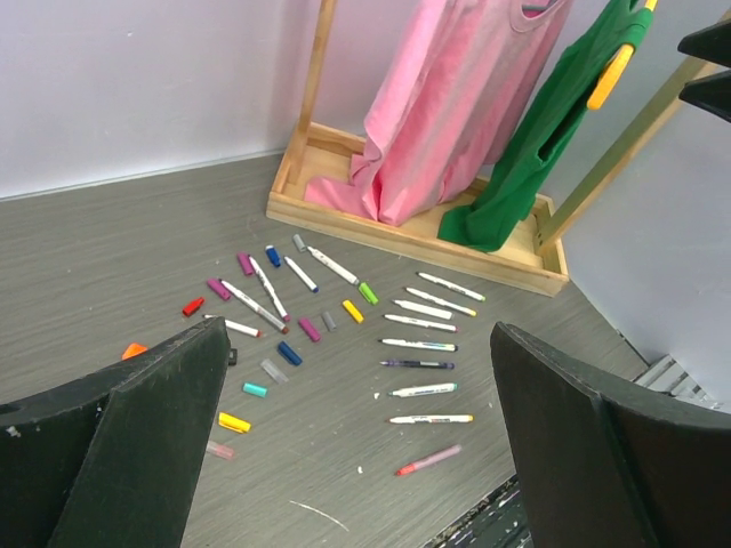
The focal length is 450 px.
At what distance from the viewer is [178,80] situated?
68.9cm

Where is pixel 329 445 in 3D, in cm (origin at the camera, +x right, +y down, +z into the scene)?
(-4.8, 22.5, 59.1)

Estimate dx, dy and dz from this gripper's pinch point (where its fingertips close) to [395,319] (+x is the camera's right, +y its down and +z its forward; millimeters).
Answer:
(51, 54, 584)

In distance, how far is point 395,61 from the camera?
1.630ft

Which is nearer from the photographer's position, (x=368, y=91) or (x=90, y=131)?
(x=90, y=131)

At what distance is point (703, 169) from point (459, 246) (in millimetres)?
411

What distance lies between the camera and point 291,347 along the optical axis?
2.152ft

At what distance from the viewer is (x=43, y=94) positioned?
601mm

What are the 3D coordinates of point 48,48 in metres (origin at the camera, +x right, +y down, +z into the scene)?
(-0.406, -0.291, 0.566)

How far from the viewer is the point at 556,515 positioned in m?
0.098

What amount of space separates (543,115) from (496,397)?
46.9cm

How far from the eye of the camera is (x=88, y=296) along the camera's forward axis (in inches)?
24.22

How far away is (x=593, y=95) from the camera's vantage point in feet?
1.649

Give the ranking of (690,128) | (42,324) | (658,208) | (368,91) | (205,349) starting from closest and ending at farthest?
(205,349), (42,324), (690,128), (658,208), (368,91)

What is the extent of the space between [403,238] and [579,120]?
327mm

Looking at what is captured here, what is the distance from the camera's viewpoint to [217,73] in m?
0.715

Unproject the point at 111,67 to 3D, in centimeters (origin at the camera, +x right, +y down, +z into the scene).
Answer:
(-35.8, -29.2, 62.2)

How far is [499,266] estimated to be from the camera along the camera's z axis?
816 millimetres

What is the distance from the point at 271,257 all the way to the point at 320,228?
0.357 ft

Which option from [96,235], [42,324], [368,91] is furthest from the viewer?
[368,91]

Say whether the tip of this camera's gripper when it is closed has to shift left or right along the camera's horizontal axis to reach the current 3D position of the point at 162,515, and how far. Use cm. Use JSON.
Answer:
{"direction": "left", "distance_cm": 4.4}

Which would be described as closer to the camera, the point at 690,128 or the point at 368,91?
the point at 690,128

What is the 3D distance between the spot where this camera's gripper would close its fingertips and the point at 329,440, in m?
0.491

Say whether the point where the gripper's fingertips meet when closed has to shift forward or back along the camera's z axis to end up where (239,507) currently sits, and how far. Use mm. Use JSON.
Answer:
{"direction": "forward", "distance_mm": 371}

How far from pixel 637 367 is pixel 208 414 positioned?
90.3 cm

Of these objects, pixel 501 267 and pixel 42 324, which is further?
pixel 501 267

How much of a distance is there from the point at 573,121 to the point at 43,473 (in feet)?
2.140
